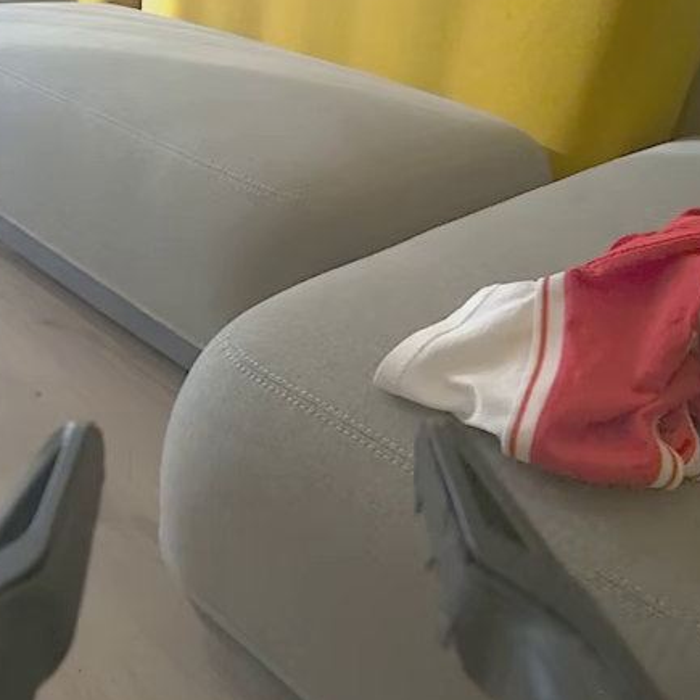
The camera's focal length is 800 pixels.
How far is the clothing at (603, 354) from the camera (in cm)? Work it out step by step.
Physical span ≈ 12.7 cm
Edges: (593, 261), (617, 483)
Span in the image = sqrt((617 - 593)^2 + (483 - 261)^2) = 223 px
Distance = focal length * physical span / span in the image = 800 * 12.7 / 223 = 45.6 cm
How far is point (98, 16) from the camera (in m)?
1.451
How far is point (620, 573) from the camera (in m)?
0.410
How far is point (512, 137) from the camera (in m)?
1.112
